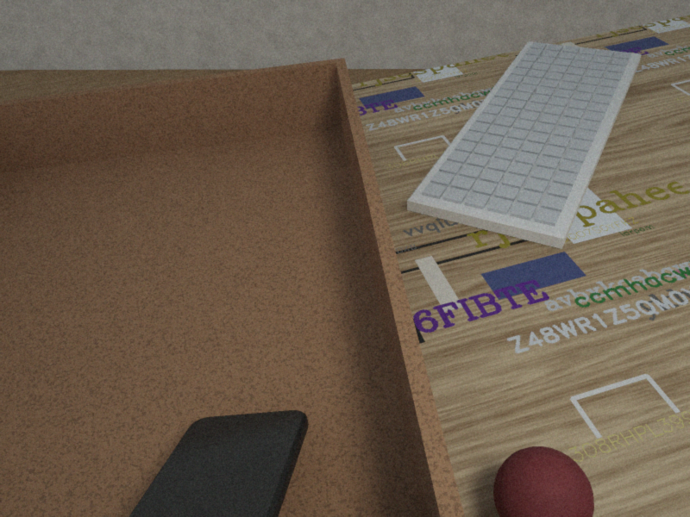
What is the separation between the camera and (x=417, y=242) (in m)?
0.47

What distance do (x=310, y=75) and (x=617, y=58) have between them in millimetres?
355

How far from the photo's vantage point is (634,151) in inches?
21.29

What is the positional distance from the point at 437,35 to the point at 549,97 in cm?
206.3

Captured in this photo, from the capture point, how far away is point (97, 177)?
582 mm

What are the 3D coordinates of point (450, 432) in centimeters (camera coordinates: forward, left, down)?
(33.9, -6.2, 10.2)

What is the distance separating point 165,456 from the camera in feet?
1.12

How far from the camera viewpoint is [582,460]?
320 millimetres

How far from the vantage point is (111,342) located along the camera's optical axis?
1.351ft

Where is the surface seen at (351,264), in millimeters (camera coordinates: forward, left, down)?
(452, -5, 5)

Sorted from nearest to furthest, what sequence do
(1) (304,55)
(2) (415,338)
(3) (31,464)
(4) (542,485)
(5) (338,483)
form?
(4) (542,485) → (2) (415,338) → (5) (338,483) → (3) (31,464) → (1) (304,55)

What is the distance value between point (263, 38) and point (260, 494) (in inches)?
104.58

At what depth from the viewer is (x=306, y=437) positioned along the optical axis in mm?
342

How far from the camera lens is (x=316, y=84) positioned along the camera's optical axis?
57.8 centimetres

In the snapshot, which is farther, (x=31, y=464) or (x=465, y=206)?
(x=465, y=206)

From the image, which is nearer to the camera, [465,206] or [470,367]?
[470,367]

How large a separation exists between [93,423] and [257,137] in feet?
1.13

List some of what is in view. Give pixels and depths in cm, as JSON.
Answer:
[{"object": "ball", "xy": [542, 485], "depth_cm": 26.5}, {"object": "keyboard", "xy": [530, 144], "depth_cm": 53.4}]
